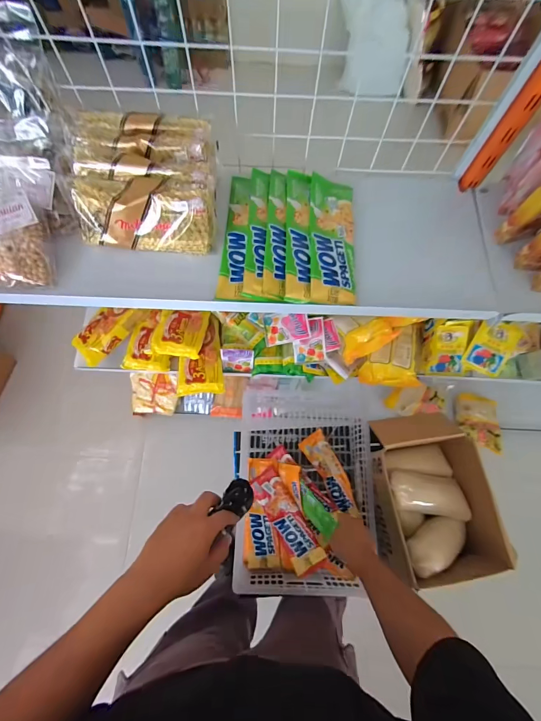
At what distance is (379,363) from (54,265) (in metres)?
0.673

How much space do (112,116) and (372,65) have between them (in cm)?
209.3

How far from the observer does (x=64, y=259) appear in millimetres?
533

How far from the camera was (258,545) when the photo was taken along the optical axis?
804 mm

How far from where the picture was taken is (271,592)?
69.3cm

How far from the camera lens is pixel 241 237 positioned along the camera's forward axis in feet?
1.807

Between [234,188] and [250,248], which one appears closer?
[250,248]

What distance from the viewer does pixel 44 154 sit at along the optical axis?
0.524 m

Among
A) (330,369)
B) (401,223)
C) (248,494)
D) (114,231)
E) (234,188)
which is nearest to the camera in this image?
(248,494)

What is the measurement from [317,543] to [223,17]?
2.564m

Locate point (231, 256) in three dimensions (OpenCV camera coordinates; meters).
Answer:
(-0.064, -0.171, 0.540)

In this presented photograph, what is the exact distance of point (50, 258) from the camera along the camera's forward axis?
0.518 m

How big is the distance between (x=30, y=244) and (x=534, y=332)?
1.092 m

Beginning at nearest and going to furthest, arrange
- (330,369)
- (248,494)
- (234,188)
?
(248,494)
(234,188)
(330,369)

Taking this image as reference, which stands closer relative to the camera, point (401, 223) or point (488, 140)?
point (488, 140)

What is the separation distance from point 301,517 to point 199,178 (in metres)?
0.751

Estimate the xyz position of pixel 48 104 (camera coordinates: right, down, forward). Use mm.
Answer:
(-338, -390, 496)

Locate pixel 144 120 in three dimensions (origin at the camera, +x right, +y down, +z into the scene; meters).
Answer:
(-0.201, -0.383, 0.521)

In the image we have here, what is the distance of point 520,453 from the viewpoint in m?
1.683

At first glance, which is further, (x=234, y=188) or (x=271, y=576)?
(x=271, y=576)

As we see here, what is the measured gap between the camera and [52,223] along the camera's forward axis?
52.9 cm

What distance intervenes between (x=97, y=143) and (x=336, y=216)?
39.8 cm

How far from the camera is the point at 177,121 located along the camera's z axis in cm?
52.6
